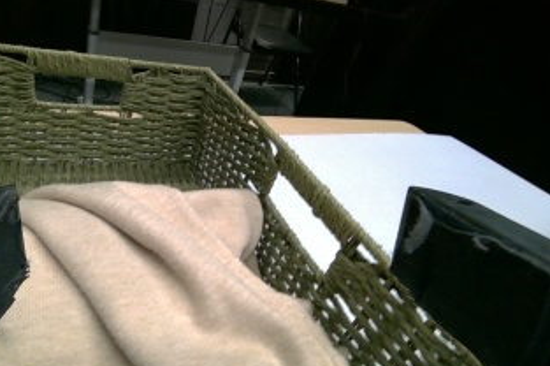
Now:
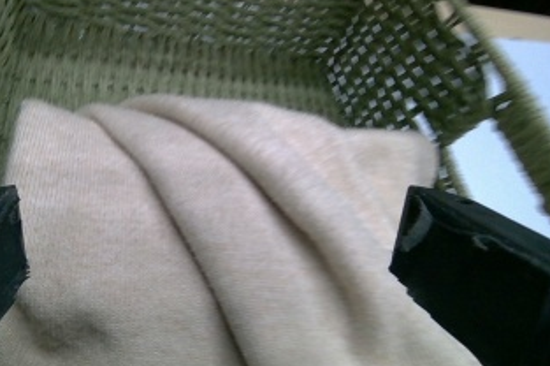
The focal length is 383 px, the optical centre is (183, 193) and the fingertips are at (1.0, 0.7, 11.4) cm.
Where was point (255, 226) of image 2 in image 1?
[112, 248]
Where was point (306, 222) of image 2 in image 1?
[148, 240]
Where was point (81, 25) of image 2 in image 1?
out of view
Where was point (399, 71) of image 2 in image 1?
[232, 156]
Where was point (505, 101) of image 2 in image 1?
[279, 156]
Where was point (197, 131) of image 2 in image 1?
[72, 202]
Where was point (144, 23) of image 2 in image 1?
[45, 154]
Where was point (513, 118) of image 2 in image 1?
[285, 164]
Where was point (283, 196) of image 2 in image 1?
[131, 227]
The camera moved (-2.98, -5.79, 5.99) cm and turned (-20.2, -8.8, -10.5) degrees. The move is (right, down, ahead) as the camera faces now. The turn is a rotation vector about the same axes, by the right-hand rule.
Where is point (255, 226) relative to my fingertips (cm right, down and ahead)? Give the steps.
Match in image 1: (112, 248)
Lens distortion: small
With the camera's turn undone = (112, 248) rotated by (20.2, 8.8, 10.5) degrees = (175, 104)
Shift in y = 104 − 226 = -122 px
Pixels from centre = 104 − 193 = -89 px
Depth = (focal length × move down − pixels from centre × move ahead) ÷ shift = (383 × (-5.79) − (-89) × 5.99) ÷ (-122) = (-2217.57 − (-533.11)) ÷ (-122) = -1684.46 ÷ (-122) = 13.8 cm
Right of the camera = (x − centre x) × depth ÷ focal length = (255 − 183) × 13.8 ÷ 383 = 2.6 cm
Down from the camera = (y − centre y) × depth ÷ focal length = (226 − 193) × 13.8 ÷ 383 = 1.2 cm
From the fingertips = (right, down, depth) − fingertips = (2.6, 1.2, 13.8) − (1.0, 0.7, 11.4) = (1.6, 0.5, 2.4) cm
Between the fingers? no
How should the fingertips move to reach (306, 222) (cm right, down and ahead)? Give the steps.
Match in image 1: (148, 240)
Lens distortion: small
With the camera's turn undone = (148, 240) rotated by (20.2, 8.8, 10.5) degrees = (212, 102)
Shift in y = 102 − 222 = -120 px
Pixels from centre = 102 − 193 = -91 px
Depth = (focal length × move down − pixels from centre × move ahead) ÷ shift = (383 × (-5.79) − (-91) × 5.99) ÷ (-120) = (-2217.57 − (-545.09)) ÷ (-120) = -1672.48 ÷ (-120) = 13.9 cm
Right of the camera = (x − centre x) × depth ÷ focal length = (306 − 183) × 13.9 ÷ 383 = 4.5 cm
Down from the camera = (y − centre y) × depth ÷ focal length = (222 − 193) × 13.9 ÷ 383 = 1.1 cm
From the fingertips = (right, down, depth) − fingertips = (4.5, 1.1, 13.9) − (1.0, 0.7, 11.4) = (3.5, 0.4, 2.5) cm
Between the fingers? no
